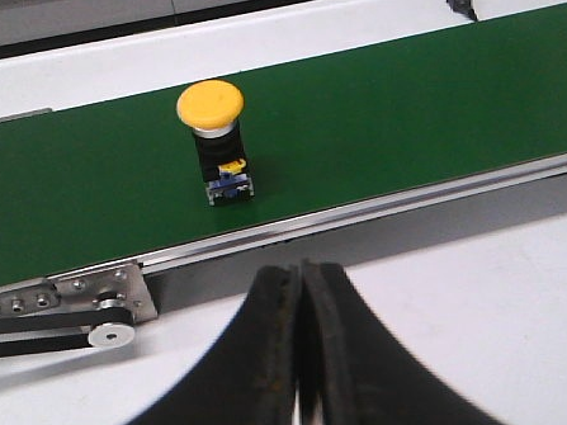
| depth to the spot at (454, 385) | 15.3 in. |
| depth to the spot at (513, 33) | 18.7 in. |
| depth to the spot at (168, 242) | 15.1 in. |
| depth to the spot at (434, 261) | 17.4 in. |
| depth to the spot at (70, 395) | 16.0 in. |
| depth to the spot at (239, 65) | 23.2 in. |
